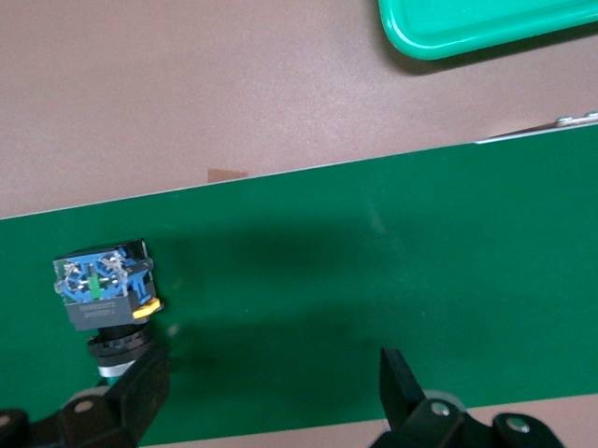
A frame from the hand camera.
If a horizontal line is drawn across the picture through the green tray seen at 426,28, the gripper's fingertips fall below it.
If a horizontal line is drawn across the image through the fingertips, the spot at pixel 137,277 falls above it.
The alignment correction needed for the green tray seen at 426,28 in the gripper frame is 9.5 cm right and 18.2 cm up.
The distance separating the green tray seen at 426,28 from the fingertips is 22.7 cm.
